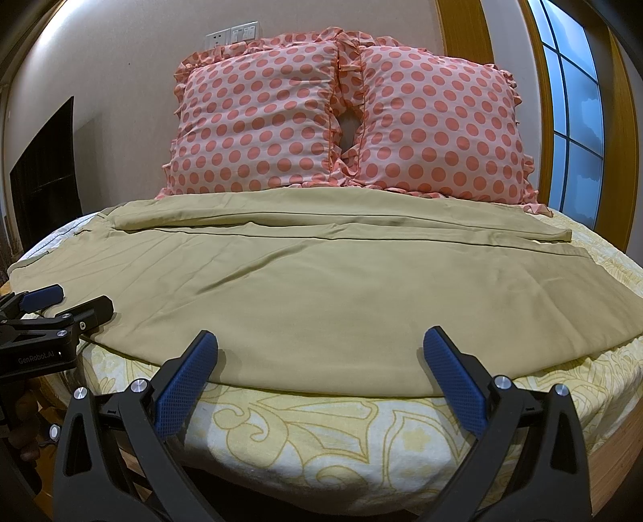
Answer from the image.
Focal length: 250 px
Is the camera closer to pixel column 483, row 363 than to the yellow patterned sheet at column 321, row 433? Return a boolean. false
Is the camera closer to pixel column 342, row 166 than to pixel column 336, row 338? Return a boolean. false
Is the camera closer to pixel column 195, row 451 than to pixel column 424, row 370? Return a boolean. true
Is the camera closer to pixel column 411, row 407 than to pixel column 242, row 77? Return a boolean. true
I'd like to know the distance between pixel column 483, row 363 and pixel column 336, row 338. 7.9 cm
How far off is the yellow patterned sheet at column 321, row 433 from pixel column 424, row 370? 5.4 cm
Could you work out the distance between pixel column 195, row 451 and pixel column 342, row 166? 50.7 cm
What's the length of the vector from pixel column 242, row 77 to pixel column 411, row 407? 64.5 cm
